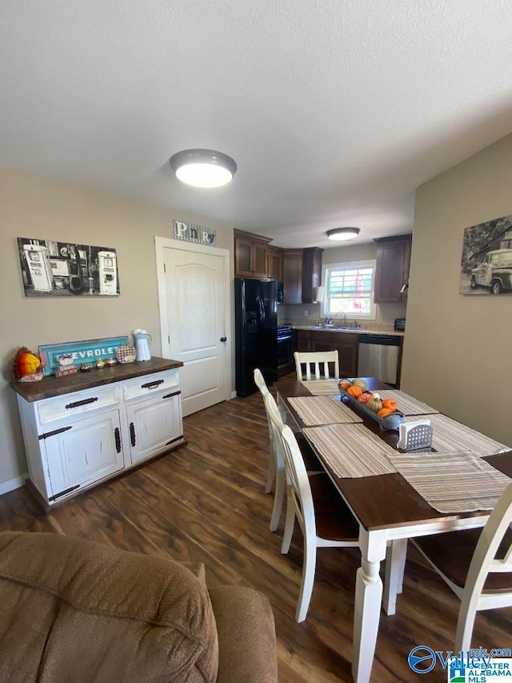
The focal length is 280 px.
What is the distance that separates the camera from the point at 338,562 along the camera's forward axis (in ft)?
5.00

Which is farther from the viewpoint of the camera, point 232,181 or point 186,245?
point 186,245

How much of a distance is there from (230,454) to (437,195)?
9.20ft

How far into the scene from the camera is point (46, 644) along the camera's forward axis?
1.59 ft

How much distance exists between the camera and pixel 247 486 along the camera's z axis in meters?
2.12

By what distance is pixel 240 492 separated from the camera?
2.05m

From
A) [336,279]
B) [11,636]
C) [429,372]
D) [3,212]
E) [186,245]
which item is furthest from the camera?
[336,279]

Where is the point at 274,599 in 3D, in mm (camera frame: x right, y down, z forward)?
(86, 1234, 1330)

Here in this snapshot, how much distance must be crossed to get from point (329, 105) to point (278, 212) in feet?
5.50

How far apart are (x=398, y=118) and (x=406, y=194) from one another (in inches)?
49.2

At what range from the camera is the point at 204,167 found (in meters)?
1.82

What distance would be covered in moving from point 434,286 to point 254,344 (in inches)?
92.2

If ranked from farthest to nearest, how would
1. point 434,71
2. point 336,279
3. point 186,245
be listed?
point 336,279 > point 186,245 > point 434,71

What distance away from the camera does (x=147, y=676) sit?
430 millimetres

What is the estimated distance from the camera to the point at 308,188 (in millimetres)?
2412

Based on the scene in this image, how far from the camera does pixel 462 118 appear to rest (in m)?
1.50

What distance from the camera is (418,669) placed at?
108 centimetres

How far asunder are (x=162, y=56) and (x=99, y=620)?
1738 millimetres

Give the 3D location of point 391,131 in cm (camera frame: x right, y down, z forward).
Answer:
(79, -122, 161)

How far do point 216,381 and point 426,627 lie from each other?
2.91 m

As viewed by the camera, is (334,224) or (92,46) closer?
(92,46)

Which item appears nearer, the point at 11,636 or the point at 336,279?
the point at 11,636

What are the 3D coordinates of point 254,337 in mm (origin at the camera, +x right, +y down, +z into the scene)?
(-17, -58, 4016)
